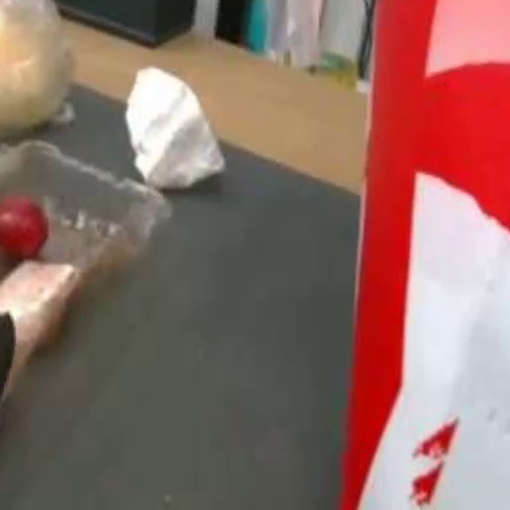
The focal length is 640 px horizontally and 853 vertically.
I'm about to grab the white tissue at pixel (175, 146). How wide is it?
5.3cm

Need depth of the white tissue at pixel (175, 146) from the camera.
43.8cm

